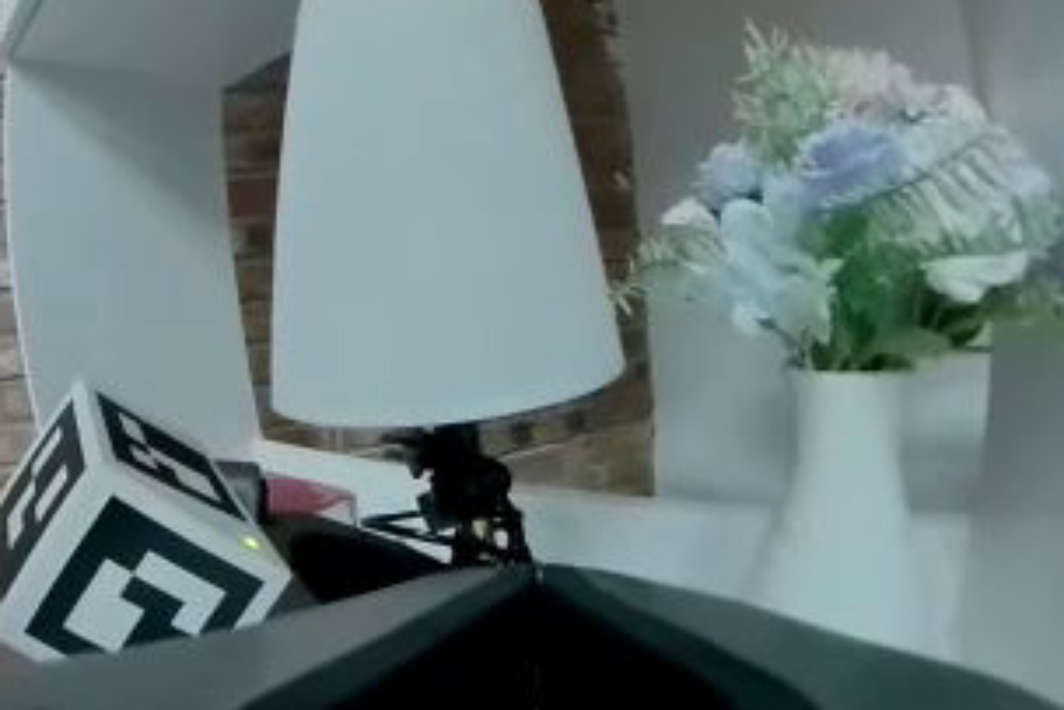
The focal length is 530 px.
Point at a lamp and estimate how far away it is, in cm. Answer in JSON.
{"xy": [439, 201], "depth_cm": 16.6}
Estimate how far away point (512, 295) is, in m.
0.172
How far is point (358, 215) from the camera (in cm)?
16.6
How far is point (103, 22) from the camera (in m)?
0.328
